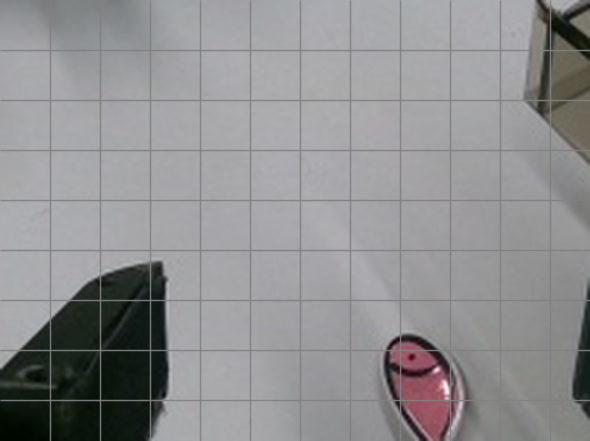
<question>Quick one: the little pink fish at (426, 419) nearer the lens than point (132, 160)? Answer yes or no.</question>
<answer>yes</answer>
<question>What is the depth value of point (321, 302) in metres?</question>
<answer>0.211</answer>
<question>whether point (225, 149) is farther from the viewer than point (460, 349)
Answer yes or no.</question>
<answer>yes</answer>
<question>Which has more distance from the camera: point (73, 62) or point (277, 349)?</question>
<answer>point (73, 62)</answer>
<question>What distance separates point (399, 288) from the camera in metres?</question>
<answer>0.209</answer>
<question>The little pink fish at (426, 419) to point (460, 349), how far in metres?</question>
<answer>0.028</answer>
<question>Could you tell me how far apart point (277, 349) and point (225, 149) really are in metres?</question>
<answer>0.092</answer>
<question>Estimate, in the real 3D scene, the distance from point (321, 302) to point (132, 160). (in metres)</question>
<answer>0.106</answer>
